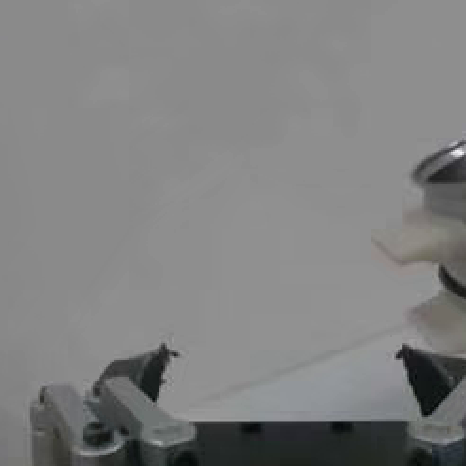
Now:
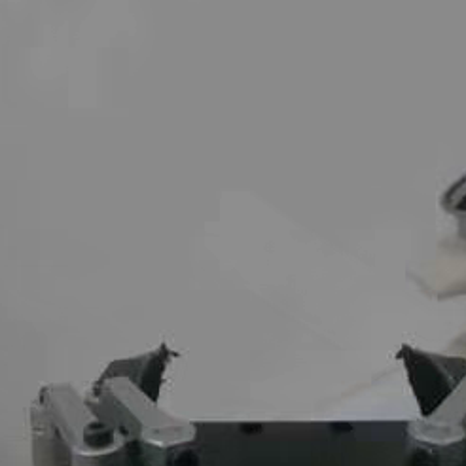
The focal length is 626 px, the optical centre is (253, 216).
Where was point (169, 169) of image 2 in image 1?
[154, 125]
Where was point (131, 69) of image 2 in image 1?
[124, 21]
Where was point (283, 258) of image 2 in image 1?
[259, 223]
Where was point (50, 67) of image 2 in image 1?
[42, 12]
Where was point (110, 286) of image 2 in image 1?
[87, 236]
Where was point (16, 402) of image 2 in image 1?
out of view
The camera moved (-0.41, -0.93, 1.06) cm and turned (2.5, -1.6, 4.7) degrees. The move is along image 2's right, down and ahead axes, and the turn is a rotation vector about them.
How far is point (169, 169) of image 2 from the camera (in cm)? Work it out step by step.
Match in image 1: (154, 125)
Lens distortion: small
With the camera's turn undone = (154, 125) rotated by (-2.5, 1.6, -4.7) degrees = (166, 161)
Parallax in y = 161 − 169 = -8 px, too small to triangulate
Depth ≈ 66.3 cm
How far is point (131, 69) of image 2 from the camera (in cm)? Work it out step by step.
Match in image 1: (124, 21)
Lens distortion: small
With the camera's turn undone = (124, 21) rotated by (-2.5, 1.6, -4.7) degrees = (129, 62)
Parallax in y = 62 − 69 = -7 px, too small to triangulate
Depth ≈ 64.7 cm
